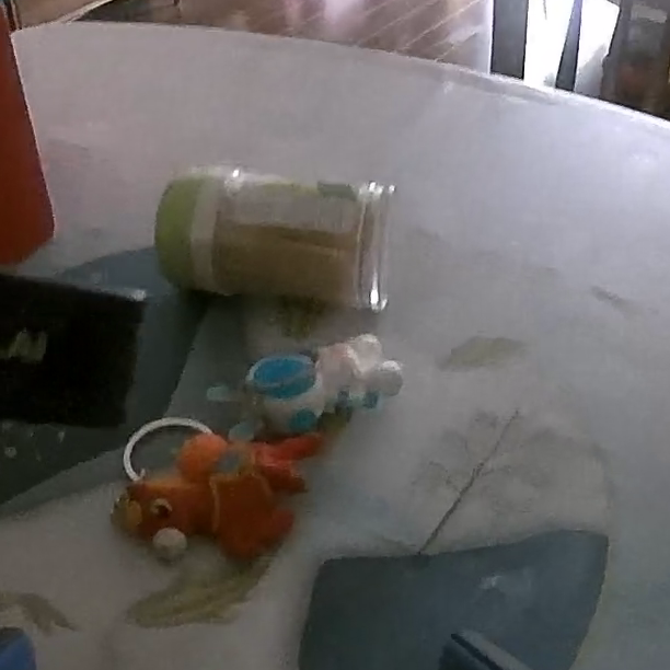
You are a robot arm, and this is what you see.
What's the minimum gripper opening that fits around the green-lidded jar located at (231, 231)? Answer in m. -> 0.042 m
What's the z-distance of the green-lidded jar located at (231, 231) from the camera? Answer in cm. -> 26.7 cm
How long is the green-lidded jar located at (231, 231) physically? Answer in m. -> 0.080 m
